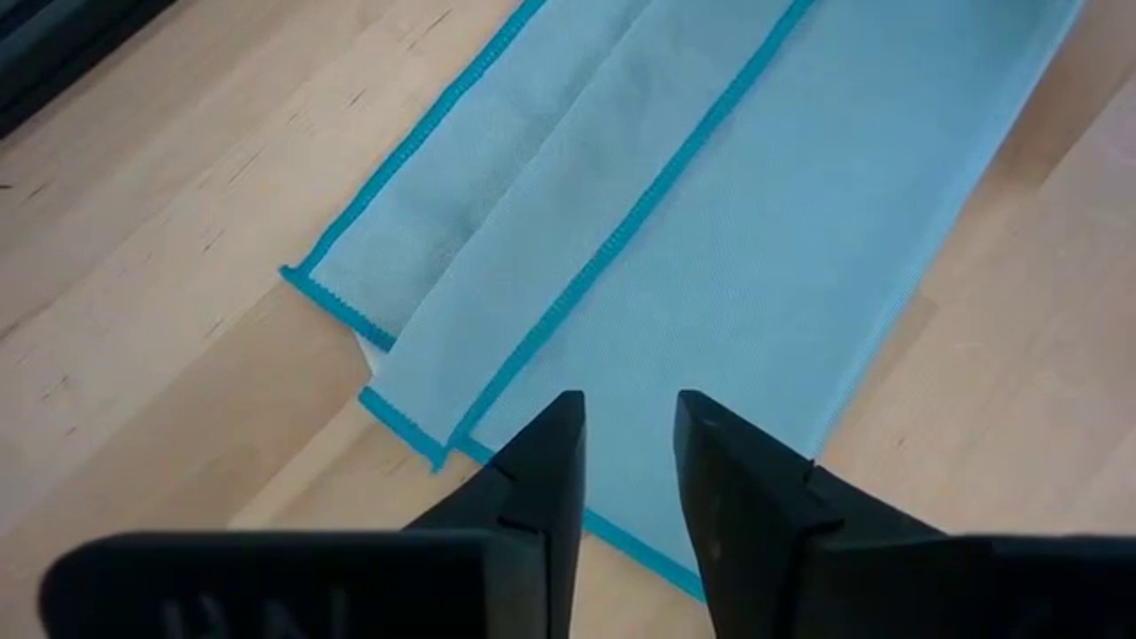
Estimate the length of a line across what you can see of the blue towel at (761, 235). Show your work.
Physical size ~ 15.4 cm
Opposite edges: (560, 116), (895, 314)
Apparent size = sqrt((895 - 560)**2 + (314 - 116)**2) = 389 px
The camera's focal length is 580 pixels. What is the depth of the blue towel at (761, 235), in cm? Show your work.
Distance from the camera = focal length * physical size / apparent size = 580 * 15.4 / 389 = 23.0 cm
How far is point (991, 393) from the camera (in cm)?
23.1
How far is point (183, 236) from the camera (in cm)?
19.7
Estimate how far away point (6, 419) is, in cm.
18.4
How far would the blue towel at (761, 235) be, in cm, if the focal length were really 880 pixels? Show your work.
Distance from the camera = focal length * physical size / apparent size = 880 * 15.4 / 389 = 34.8 cm
